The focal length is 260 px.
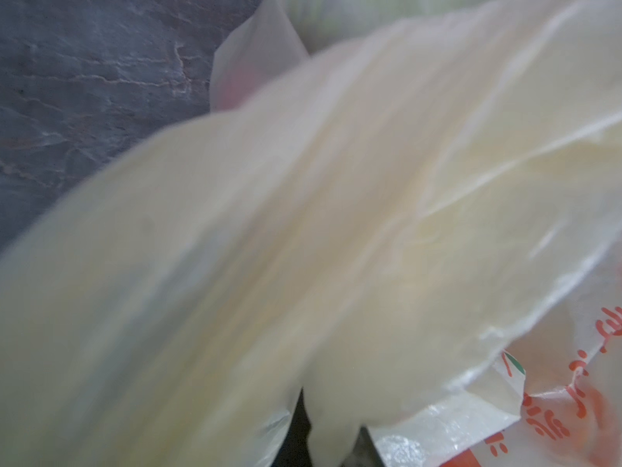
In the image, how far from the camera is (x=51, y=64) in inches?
4.12

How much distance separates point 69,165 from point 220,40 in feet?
0.276

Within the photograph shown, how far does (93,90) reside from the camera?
11.0 cm

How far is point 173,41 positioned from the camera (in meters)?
0.121

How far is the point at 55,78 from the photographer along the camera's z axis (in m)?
0.105

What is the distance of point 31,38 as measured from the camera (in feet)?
0.336

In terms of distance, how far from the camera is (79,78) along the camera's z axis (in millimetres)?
108

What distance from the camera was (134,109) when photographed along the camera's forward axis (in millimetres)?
115

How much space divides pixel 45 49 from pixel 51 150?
3.6 centimetres

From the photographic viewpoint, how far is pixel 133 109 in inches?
4.55

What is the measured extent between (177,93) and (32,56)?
1.86 inches

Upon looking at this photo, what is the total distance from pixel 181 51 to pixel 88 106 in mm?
45

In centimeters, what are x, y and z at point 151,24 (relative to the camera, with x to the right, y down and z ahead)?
(-7.0, -8.7, 11.8)

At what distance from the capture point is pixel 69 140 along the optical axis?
0.351ft

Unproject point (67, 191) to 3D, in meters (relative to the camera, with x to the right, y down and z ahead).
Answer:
(-0.093, -0.015, 0.107)

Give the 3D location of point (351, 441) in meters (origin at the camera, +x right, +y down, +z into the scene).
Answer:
(0.011, 0.049, 0.068)
